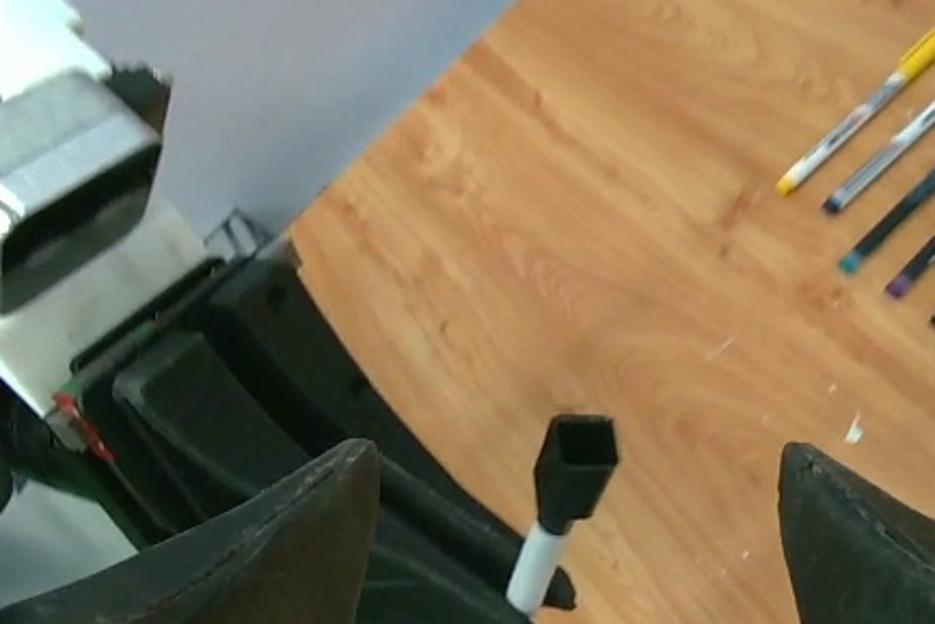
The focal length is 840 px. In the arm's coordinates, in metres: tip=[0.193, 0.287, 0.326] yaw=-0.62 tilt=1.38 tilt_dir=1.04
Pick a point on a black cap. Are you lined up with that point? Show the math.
Black cap: pixel (577, 460)
Where the gripper would land, going straight down: (583, 486)
Error right in the picture ≈ -0.001 m
Error up in the picture ≈ 0.004 m
Picture right, in the arm's axes = (cos(yaw), sin(yaw)) = (cos(-0.62), sin(-0.62)) = (0.814, -0.581)
Picture up, in the arm's axes = (-sin(yaw), cos(yaw)) = (0.581, 0.814)
Move = error right × picture right + error up × picture up = -0.001 × (0.814, -0.581) + 0.004 × (0.581, 0.814) = (0.002, 0.004) m
Goal = tip + move = (0.193, 0.287) + (0.002, 0.004) = (0.195, 0.291) m
Length of the move = √(0.002² + 0.004²) = 0.004 m
Lined up (within 0.02 m)? 0.004 < 0.02, so yes
